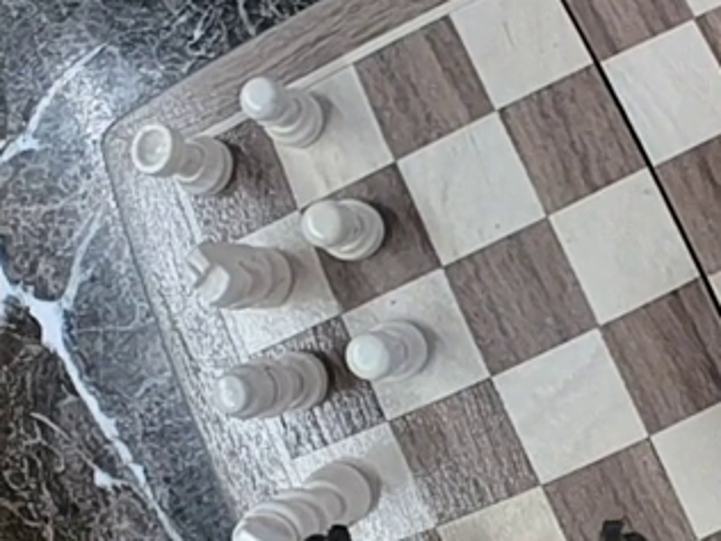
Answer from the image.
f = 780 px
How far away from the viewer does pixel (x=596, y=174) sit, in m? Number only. 0.189
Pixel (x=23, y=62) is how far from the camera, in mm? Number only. 278
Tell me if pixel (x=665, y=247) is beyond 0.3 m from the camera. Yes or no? No
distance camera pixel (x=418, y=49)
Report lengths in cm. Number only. 20.4
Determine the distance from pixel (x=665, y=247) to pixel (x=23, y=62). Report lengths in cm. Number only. 23.9
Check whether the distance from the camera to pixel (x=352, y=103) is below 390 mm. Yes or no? Yes
